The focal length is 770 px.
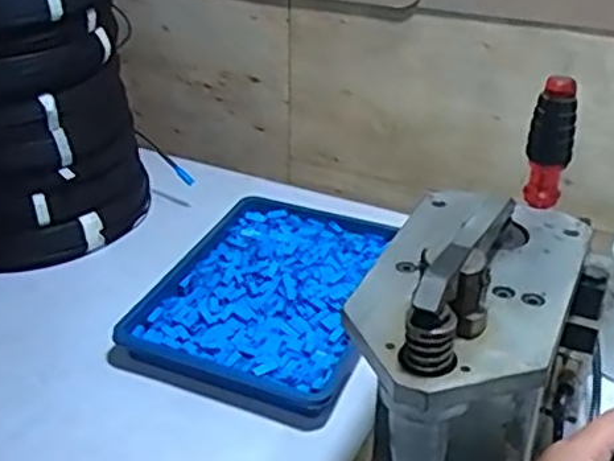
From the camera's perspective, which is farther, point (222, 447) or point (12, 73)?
point (12, 73)

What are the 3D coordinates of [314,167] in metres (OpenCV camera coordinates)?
(0.012, -0.100, 1.223)

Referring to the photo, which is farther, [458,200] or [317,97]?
[317,97]

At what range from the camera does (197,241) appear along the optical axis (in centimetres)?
91.8

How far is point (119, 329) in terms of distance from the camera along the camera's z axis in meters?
0.779

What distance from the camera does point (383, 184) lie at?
1.170 m

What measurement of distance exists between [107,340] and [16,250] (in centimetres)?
18.8

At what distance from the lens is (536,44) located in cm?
99.2

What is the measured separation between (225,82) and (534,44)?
1.523 feet

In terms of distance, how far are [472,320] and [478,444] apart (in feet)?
0.484

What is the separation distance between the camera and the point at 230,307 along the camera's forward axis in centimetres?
85.1

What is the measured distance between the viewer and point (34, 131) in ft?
2.776

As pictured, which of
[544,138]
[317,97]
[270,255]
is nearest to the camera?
[544,138]

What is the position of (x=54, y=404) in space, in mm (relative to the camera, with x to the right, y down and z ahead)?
(-241, 167, 736)

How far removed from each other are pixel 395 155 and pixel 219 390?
0.512 meters

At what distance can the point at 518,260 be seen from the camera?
0.573m

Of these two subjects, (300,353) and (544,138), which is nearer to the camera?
(544,138)

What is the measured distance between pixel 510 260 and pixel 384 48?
0.557 m

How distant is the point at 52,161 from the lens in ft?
2.857

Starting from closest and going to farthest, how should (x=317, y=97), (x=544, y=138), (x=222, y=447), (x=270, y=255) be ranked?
(x=544, y=138) → (x=222, y=447) → (x=270, y=255) → (x=317, y=97)

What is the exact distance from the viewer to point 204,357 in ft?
2.548

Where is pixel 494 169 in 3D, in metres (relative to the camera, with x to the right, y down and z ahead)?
(0.260, -0.085, 1.085)

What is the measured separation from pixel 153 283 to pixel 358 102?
1.446ft
